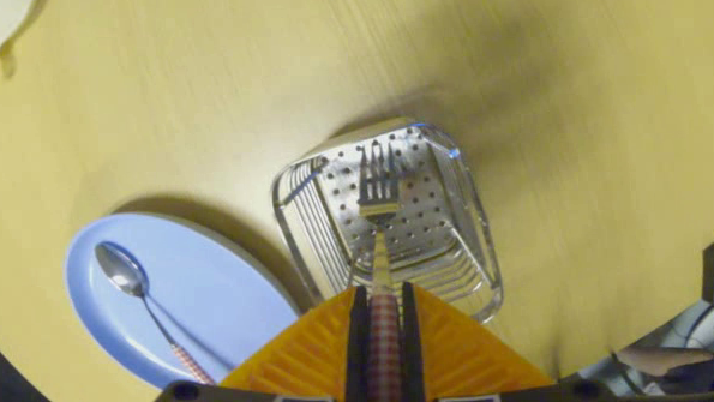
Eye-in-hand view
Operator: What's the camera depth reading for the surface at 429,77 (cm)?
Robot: 22.5
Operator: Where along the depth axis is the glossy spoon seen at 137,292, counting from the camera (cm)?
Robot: 26.0
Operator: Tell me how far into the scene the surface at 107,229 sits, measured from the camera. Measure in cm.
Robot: 23.7
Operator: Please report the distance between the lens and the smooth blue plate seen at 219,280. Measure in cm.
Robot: 25.6
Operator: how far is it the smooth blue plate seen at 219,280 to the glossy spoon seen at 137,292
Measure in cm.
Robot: 7.5
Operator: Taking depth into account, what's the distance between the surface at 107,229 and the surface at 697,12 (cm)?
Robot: 49.8
